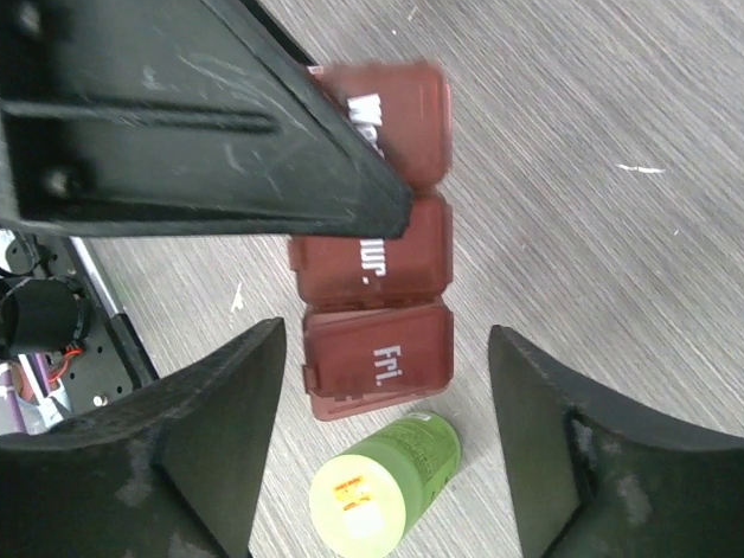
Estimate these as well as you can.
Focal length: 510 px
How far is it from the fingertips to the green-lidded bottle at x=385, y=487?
The green-lidded bottle at x=385, y=487 sits 115mm from the gripper's fingertips.

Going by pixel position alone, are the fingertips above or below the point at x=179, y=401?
In the image, the fingertips are above the point at x=179, y=401.

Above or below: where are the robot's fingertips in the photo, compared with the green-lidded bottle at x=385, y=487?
The robot's fingertips appear above the green-lidded bottle at x=385, y=487 in the photo.

